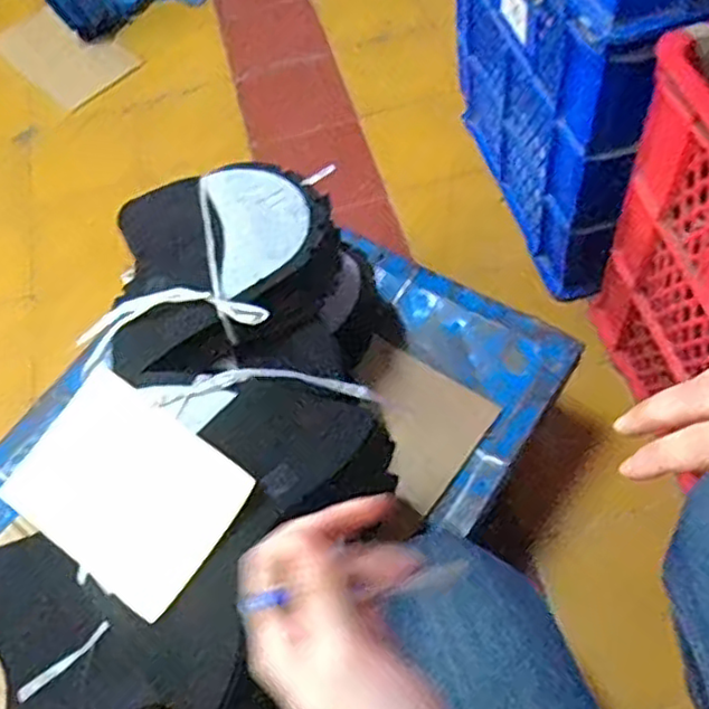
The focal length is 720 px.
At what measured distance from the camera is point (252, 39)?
1.373 m

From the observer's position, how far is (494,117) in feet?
3.457

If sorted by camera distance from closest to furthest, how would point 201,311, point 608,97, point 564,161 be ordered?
point 201,311
point 608,97
point 564,161

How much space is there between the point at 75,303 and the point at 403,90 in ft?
2.165

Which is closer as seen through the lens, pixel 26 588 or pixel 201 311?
pixel 201 311

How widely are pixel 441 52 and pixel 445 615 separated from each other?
1.045 meters

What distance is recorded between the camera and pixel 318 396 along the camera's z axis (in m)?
0.557

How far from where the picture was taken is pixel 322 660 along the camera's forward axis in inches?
11.37

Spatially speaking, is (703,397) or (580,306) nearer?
(703,397)

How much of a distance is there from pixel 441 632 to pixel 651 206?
49.9 cm

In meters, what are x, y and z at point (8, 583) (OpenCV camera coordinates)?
(-0.350, 0.231, 0.728)

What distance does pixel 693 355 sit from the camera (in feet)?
2.409

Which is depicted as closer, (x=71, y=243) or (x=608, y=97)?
(x=608, y=97)

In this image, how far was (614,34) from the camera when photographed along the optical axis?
25.89 inches

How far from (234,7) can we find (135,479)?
1.217 metres

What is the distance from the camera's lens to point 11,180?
1.240m

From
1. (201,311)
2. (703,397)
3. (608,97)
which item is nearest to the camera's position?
(703,397)

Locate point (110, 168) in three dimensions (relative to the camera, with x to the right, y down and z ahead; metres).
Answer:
(-0.409, -0.311, 1.205)

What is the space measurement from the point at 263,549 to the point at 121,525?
0.743 feet

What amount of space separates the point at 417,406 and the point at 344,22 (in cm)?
90.8

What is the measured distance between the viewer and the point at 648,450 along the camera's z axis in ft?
0.989

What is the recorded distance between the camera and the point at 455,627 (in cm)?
51.9

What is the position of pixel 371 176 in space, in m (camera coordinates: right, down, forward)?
(0.029, -0.295, 1.192)
